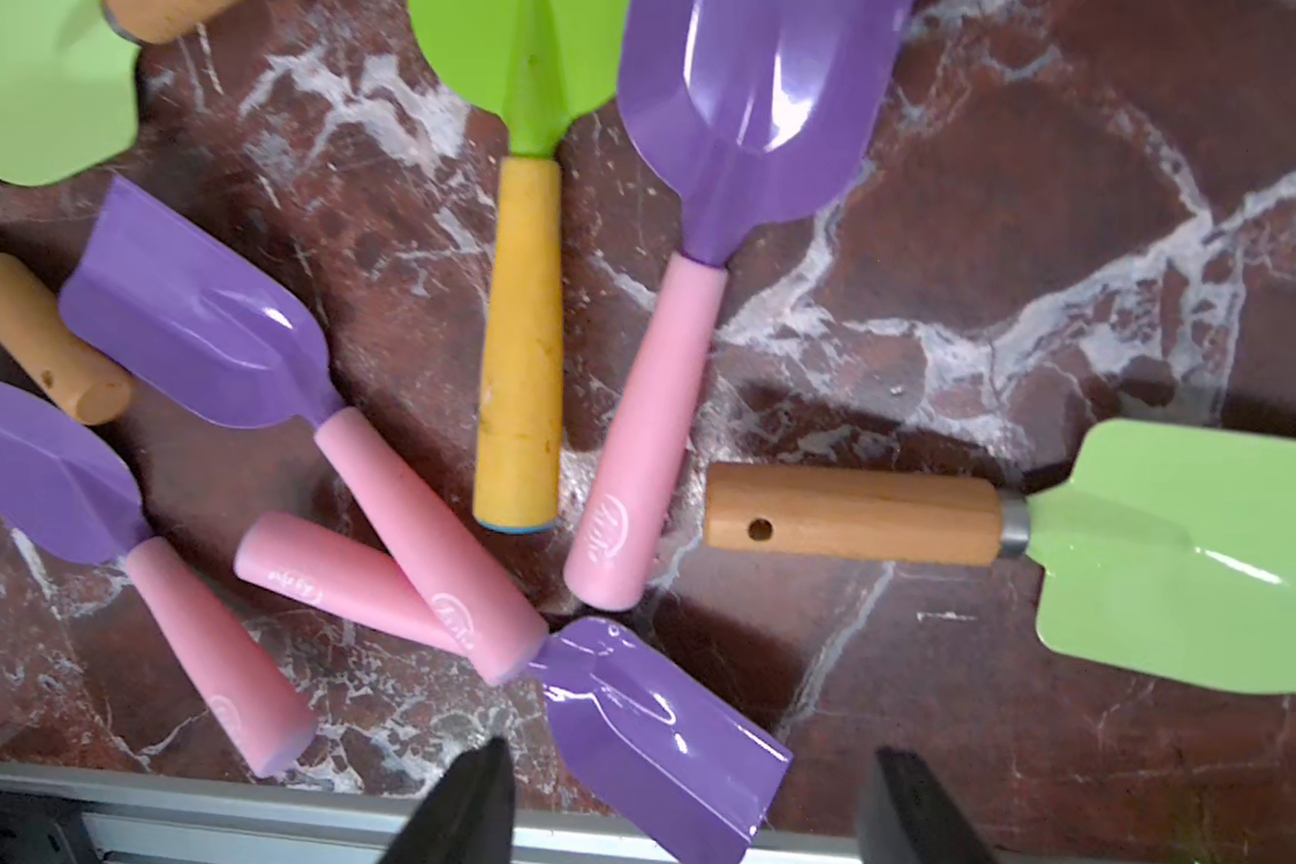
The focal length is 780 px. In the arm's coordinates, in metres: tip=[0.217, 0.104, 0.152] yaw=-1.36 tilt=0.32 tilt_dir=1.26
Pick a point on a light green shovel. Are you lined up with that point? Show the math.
Light green shovel: pixel (1249, 561)
Spot straight below the gripper: (828, 369)
Gap right in the image ≈ 0.114 m
Gap up in the image ≈ -0.037 m
Image right, in the arm's axes = (cos(yaw), sin(yaw)) = (cos(-1.36), sin(-1.36)) = (0.209, -0.978)
Image up, in the arm's axes = (-sin(yaw), cos(yaw)) = (0.978, 0.209)
Move = gap right * image right + gap up * image up = 0.114 * (0.209, -0.978) + (-0.037) * (0.978, 0.209) = (-0.012, -0.119) m
New position = tip + move = (0.217, 0.104) + (-0.012, -0.119) = (0.205, -0.015) m
Distance to move = sqrt((-0.012)^2 + (-0.119)^2) = 0.120 m
Lined up (within 0.02 m)? 0.120 >= 0.02, so no
